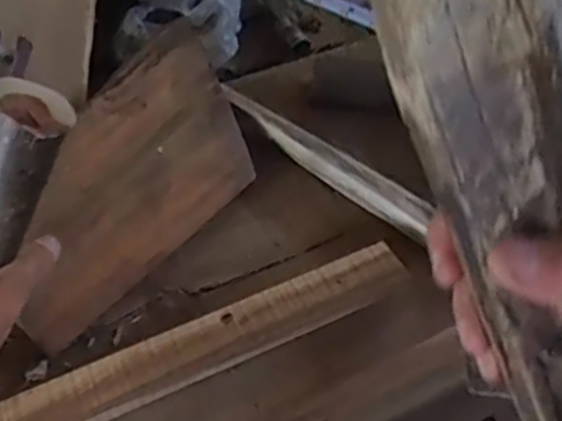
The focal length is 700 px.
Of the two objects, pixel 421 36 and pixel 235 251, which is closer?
pixel 421 36

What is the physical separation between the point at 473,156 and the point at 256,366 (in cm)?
30.5

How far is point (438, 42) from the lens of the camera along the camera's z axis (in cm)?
18.7

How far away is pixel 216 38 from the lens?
2.104ft

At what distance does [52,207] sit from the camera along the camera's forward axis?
0.48 m

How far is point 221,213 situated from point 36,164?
0.26 m

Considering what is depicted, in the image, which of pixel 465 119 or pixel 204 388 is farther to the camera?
pixel 204 388

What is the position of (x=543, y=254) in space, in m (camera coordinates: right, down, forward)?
(0.070, 0.012, 0.191)

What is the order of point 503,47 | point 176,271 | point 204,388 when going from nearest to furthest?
point 503,47 → point 204,388 → point 176,271

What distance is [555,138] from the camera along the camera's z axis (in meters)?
0.19

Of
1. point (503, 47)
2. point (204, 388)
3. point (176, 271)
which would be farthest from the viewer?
point (176, 271)

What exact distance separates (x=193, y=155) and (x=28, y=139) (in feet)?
0.84

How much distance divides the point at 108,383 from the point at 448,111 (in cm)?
31.5

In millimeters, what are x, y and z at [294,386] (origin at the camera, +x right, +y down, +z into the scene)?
(9, 118, 464)

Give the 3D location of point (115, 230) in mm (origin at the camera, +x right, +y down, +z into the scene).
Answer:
(-118, 14, 493)

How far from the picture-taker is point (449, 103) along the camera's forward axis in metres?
0.19

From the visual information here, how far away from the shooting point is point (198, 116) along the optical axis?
0.55m

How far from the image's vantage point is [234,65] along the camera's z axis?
0.67 metres

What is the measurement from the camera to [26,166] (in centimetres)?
28.8

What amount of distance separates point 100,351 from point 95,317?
0.078 feet

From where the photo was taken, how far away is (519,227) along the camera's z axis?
0.20 metres

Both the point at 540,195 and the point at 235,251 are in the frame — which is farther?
the point at 235,251

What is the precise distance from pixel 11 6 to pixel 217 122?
17.8cm
